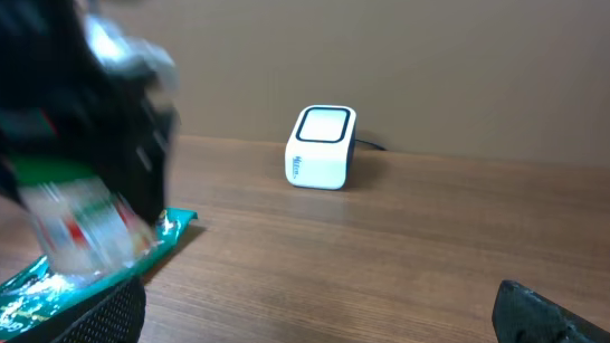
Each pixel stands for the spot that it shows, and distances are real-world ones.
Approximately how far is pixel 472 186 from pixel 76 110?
48.6cm

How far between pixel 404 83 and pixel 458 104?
9.2 centimetres

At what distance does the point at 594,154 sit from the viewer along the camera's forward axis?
53.3 centimetres

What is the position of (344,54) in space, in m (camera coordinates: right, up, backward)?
(0.066, 0.193, -0.588)

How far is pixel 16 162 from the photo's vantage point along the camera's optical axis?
19.4 cm

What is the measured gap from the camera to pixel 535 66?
1.660ft

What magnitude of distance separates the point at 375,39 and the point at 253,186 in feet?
0.978

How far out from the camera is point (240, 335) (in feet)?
1.014

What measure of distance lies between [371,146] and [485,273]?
331 mm

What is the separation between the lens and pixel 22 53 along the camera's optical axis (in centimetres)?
16.8

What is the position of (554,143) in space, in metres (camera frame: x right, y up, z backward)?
(0.390, 0.044, -0.545)

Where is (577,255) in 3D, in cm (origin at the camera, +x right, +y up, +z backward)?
(28.7, -8.8, -36.9)

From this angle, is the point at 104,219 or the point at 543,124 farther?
the point at 543,124

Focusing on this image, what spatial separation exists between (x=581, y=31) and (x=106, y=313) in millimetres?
612

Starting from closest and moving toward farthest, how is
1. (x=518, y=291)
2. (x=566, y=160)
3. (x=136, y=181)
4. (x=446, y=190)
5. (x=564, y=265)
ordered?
(x=518, y=291)
(x=136, y=181)
(x=564, y=265)
(x=446, y=190)
(x=566, y=160)

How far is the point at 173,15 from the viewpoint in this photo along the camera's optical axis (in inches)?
25.83

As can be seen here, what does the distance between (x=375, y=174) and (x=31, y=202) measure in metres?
0.442

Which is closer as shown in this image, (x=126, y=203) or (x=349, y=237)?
(x=126, y=203)

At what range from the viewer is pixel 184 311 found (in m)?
0.337

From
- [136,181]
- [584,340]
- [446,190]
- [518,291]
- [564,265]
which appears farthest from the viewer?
[446,190]

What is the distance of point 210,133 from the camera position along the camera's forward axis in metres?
0.750

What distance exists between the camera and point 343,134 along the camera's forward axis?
1.729 feet

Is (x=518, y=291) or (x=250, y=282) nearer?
(x=518, y=291)
